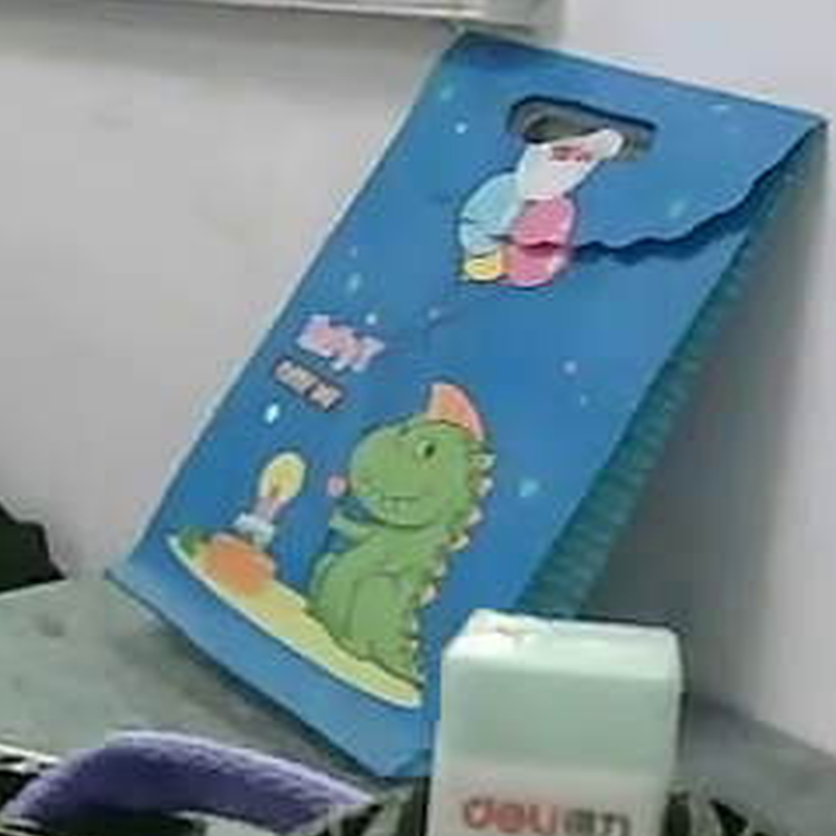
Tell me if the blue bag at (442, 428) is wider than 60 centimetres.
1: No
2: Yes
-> 1
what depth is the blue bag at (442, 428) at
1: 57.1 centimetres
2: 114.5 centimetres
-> 1
